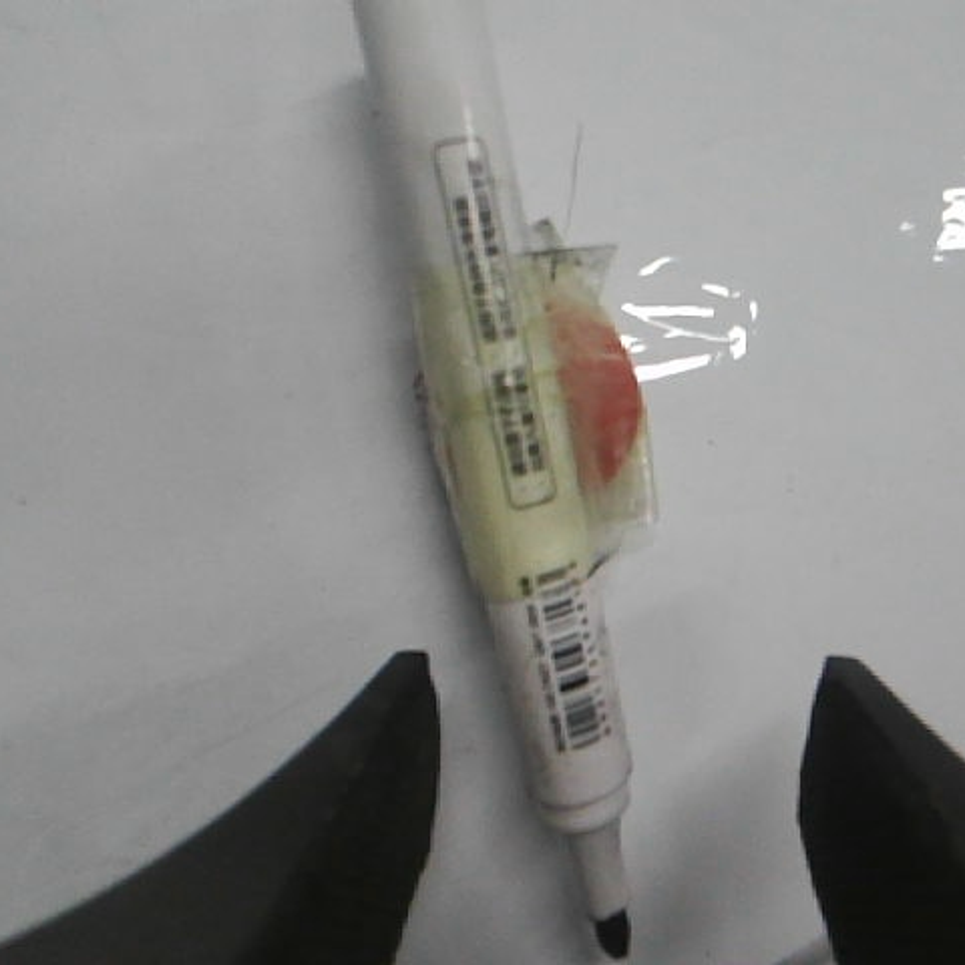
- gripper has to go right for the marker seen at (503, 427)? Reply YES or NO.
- NO
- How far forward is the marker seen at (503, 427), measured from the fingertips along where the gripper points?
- ~17 mm
